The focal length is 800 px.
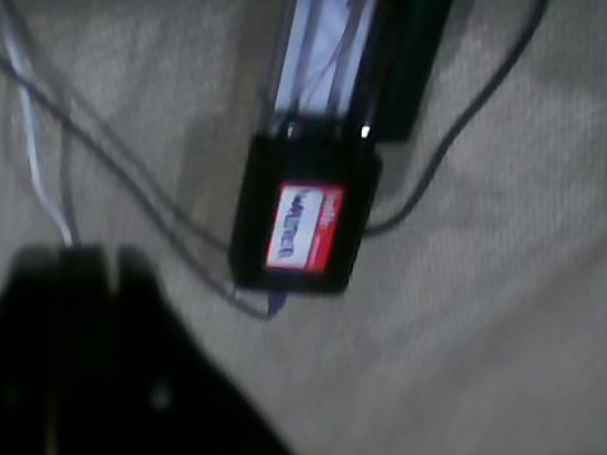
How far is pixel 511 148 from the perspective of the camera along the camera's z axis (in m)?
0.285

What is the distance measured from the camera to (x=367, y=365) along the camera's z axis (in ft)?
1.039

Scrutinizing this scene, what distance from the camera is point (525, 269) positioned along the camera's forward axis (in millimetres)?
308

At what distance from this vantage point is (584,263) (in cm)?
31.0

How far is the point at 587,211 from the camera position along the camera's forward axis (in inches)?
11.85

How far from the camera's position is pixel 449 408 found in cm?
33.2

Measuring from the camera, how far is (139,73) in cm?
23.6

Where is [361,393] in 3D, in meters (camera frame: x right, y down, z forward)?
(0.021, 0.064, 0.323)

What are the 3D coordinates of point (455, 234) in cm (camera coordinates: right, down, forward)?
(4.8, 0.4, 29.7)

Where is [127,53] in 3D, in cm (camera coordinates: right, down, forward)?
(-5.0, -4.9, 23.2)

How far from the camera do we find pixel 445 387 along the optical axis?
1.072 ft

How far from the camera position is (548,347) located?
325 mm
